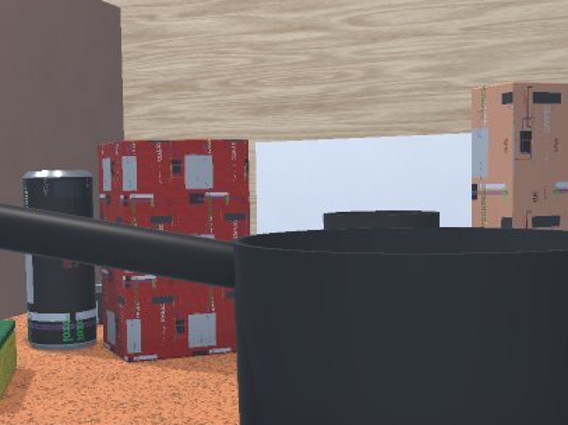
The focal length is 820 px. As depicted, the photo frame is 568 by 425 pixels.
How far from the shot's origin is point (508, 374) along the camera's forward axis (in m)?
0.313

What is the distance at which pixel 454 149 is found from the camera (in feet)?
4.587

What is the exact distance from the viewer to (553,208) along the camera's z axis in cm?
55.0

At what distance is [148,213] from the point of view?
55.8 centimetres

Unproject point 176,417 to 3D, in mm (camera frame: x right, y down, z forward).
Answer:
(-56, 108, 426)

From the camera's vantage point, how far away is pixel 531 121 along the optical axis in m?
0.539

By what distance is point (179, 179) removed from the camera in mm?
568

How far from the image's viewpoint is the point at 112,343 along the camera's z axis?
1.928 ft

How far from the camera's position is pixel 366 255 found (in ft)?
1.030

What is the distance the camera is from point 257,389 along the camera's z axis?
0.355m

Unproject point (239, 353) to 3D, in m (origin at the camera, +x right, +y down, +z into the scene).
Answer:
(-0.020, 0.064, 0.375)
